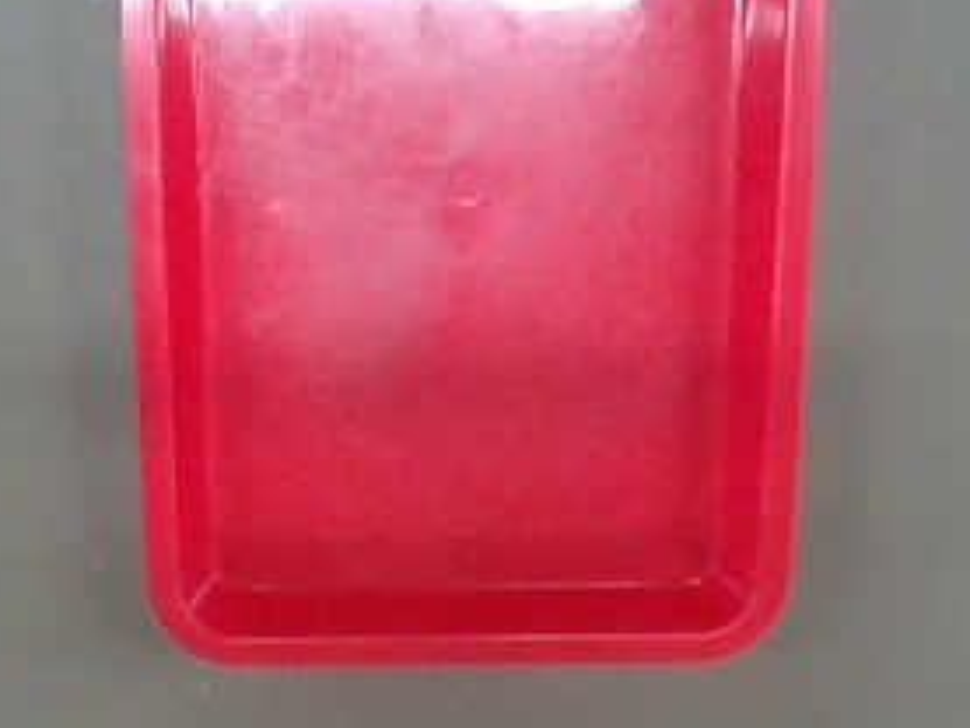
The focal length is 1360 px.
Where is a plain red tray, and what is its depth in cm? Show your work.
Location: (467, 232)
Opposite edges: (133, 241), (809, 235)
Size in pixels = √((809 − 133)² + (241 − 235)²) = 676 px
Actual size ≈ 26.1 cm
Distance = focal length × actual size ÷ size in pixels = 1360 × 26.1 ÷ 676 = 52.5 cm
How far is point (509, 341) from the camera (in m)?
0.561
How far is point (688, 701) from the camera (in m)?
0.598
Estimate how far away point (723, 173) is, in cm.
54.5
